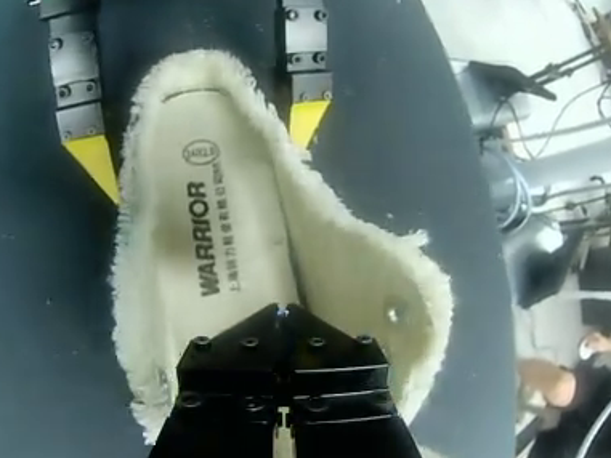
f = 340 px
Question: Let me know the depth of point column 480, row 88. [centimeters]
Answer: Approx. 85 cm

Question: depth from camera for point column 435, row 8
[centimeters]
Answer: Approx. 127 cm

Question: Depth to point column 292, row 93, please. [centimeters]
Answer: Approx. 14 cm

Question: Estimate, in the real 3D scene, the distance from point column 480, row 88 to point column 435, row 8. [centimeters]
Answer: Approx. 76 cm

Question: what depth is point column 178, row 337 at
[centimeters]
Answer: Approx. 13 cm

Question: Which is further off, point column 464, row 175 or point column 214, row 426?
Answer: Point column 464, row 175

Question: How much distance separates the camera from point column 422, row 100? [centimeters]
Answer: Approx. 23 cm

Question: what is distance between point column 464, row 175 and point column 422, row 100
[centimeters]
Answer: Approx. 6 cm

